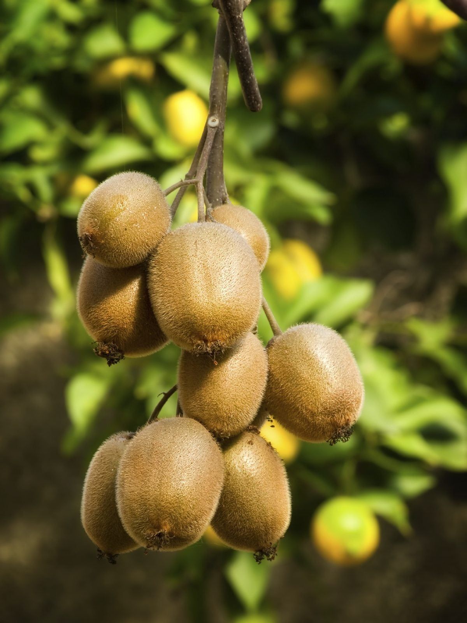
A string stretched from the kiwi fruit near (x=104, y=500) to the blurred yellow fruit near (x=345, y=531) would measure 0.487 metres.
The actual length of the kiwi fruit near (x=104, y=500) is close to 0.060 metres.
The real-world width of the cluster of kiwi fruit near (x=211, y=377) is close to 0.128 metres.
A grasp on the fuzzy brown kiwi fruit near (x=169, y=483) requires a jaw opening of about 0.048 metres.
